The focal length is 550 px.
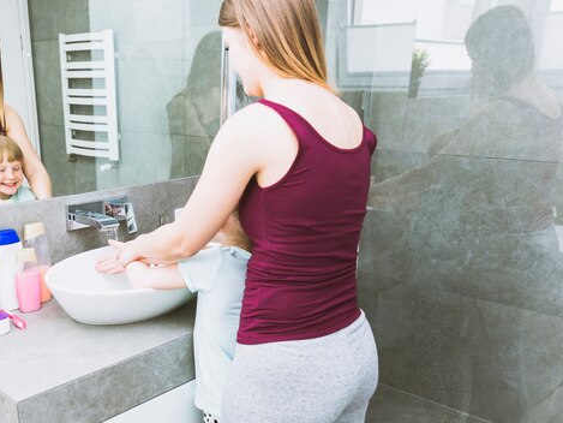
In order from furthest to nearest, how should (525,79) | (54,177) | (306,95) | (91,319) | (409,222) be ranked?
(409,222)
(525,79)
(54,177)
(91,319)
(306,95)

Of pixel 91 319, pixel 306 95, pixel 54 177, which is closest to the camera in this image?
pixel 306 95

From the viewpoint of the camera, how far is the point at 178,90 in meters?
2.01

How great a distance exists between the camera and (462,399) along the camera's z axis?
7.39ft

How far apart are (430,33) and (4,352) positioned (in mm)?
1811

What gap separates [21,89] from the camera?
4.67ft

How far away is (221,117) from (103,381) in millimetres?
1215

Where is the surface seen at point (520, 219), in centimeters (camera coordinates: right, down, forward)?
(86, 3, 201)

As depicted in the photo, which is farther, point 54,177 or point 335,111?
point 54,177

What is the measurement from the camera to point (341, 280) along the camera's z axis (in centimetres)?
120

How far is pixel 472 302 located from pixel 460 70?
2.91ft

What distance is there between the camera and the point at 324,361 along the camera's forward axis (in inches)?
45.2

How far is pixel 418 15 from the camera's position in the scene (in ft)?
7.04

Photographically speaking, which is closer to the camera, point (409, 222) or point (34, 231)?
point (34, 231)

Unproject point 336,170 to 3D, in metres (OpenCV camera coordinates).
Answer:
(0.11, -0.08, 1.08)

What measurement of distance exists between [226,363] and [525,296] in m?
1.27

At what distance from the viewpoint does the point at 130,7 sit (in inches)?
69.4

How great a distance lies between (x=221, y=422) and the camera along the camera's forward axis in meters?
1.24

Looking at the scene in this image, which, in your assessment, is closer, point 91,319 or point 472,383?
point 91,319

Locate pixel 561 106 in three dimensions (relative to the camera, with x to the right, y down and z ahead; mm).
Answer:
(936, -352, 1888)

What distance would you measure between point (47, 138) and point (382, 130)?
1.35m

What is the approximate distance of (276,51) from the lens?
1.11 metres

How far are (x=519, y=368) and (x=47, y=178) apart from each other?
5.89ft
